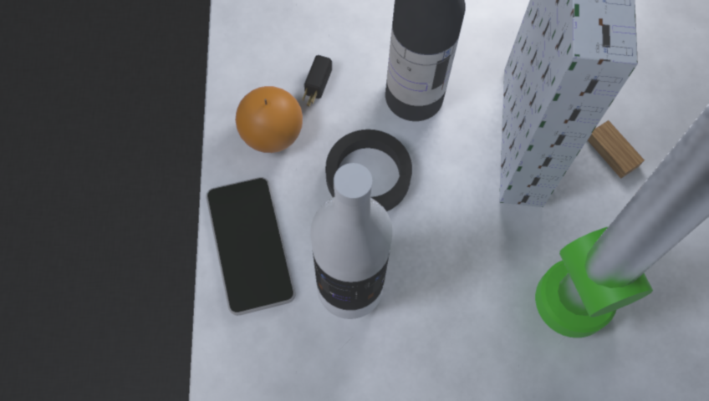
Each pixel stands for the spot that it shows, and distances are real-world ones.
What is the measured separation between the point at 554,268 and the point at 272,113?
36.7cm

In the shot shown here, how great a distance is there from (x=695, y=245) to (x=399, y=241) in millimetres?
352

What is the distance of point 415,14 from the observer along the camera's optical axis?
75.8 cm

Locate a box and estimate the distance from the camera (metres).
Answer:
[560,88], 0.654 metres

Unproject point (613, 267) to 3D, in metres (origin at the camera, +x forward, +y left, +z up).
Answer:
(0.663, -0.231, -0.060)

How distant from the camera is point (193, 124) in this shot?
1.924 meters

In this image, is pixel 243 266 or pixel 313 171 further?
pixel 313 171

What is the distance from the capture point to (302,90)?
0.956 meters

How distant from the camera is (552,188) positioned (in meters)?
0.845

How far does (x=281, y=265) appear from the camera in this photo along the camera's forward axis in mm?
857

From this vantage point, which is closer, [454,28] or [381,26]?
[454,28]

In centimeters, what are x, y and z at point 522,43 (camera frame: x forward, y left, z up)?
(85.8, -19.4, 18.2)

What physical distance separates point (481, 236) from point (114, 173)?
1.246 m

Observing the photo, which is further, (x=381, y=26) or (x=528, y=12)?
(x=381, y=26)

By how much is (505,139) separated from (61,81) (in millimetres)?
1454

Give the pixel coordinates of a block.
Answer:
[614,149]

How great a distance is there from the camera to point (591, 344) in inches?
32.87

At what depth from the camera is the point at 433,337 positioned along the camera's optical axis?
83.6cm

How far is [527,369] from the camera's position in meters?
0.823
